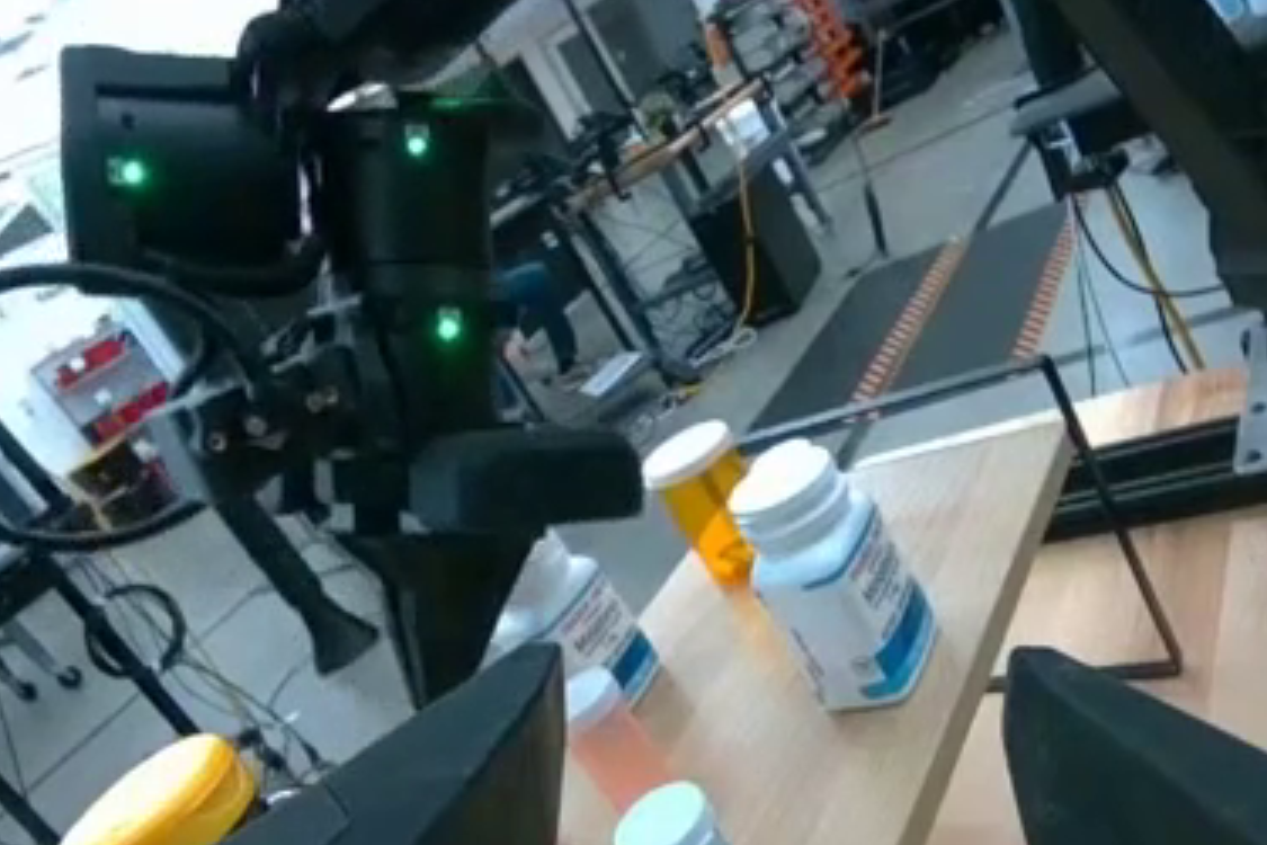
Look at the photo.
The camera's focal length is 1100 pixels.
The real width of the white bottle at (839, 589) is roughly 4.5 cm.
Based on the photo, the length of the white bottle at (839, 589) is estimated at 9.3 cm.
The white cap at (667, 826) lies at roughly 27.2 cm from the camera.
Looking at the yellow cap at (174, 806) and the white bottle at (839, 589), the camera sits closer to the yellow cap.
